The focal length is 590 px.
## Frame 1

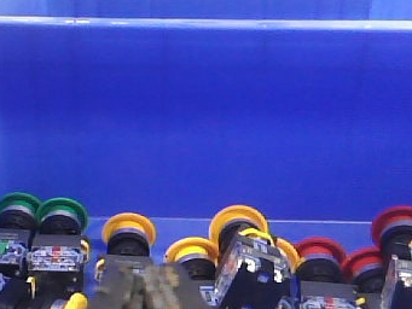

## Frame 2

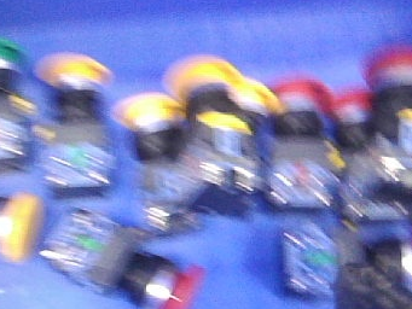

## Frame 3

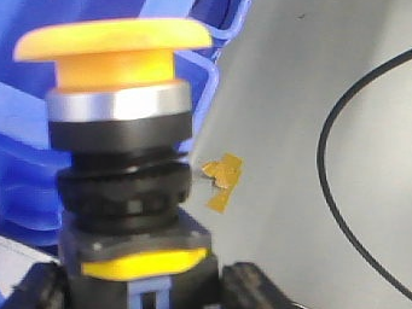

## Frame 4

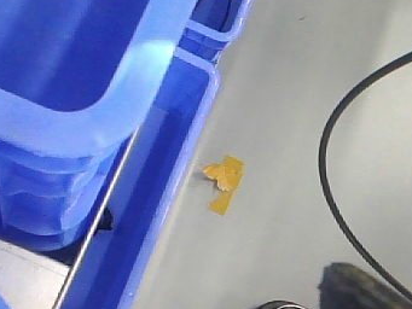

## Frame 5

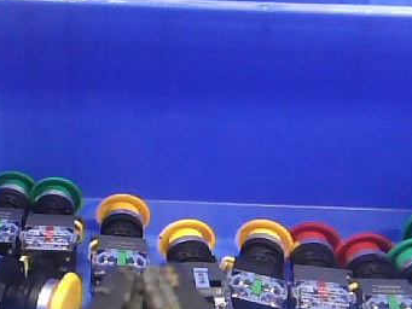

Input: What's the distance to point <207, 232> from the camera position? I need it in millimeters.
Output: 387mm
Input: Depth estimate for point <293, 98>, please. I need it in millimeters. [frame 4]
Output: 1391mm
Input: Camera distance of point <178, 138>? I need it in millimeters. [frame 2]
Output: 302mm
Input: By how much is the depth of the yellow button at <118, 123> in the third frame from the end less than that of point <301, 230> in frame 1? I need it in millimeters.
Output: 375mm
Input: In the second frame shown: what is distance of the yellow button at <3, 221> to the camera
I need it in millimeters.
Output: 281mm
